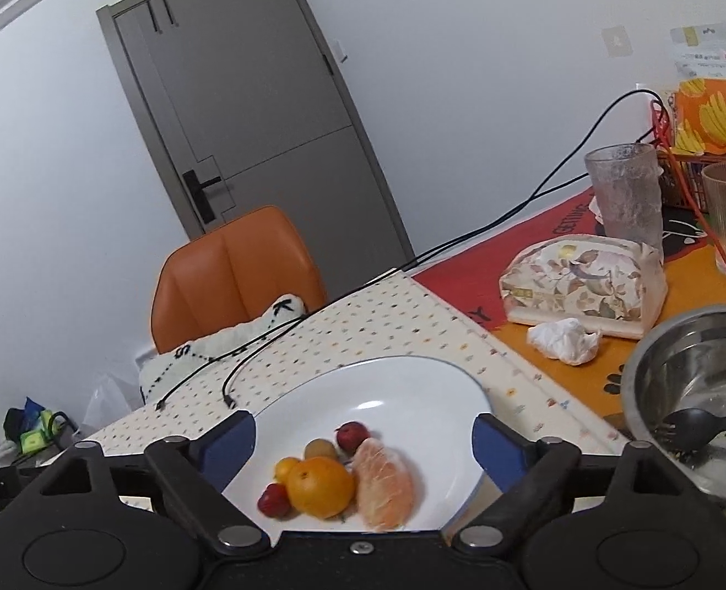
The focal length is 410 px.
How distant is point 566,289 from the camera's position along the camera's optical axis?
12.15 inches

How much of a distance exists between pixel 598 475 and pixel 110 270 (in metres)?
1.866

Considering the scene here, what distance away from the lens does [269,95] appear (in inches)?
62.51

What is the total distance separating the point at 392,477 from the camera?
0.229m

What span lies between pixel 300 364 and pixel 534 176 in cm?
74.3

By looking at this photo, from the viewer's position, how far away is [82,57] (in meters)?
1.270

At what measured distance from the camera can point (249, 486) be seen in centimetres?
27.6

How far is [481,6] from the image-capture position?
733 millimetres

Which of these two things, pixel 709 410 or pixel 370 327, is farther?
pixel 370 327

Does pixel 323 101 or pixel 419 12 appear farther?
pixel 323 101

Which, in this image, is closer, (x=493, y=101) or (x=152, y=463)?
(x=152, y=463)

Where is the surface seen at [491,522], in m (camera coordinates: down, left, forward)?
(0.038, -0.021, 0.059)

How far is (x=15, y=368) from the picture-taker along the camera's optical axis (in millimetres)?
1448

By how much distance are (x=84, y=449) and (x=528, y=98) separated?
949 mm

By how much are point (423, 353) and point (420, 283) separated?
0.188 metres

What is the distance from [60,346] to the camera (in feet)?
4.981

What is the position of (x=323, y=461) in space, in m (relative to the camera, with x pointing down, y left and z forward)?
(0.104, 0.025, 0.244)

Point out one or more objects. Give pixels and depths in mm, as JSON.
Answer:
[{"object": "plate", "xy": [405, 379], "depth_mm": 309}]
